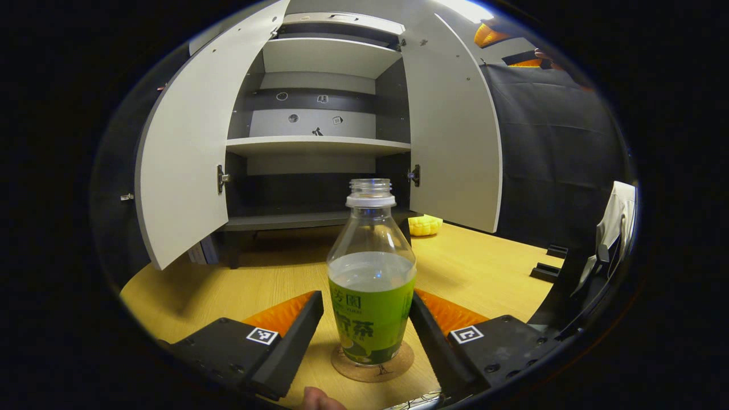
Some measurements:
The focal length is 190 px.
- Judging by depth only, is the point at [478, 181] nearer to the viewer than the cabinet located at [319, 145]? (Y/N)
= Y
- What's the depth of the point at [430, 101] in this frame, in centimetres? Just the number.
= 36.6
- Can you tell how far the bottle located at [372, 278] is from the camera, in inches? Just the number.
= 4.1
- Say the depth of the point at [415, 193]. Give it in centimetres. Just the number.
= 45.6
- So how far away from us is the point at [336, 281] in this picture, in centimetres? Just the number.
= 11.0
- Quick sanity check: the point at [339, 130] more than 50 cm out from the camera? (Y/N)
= Y
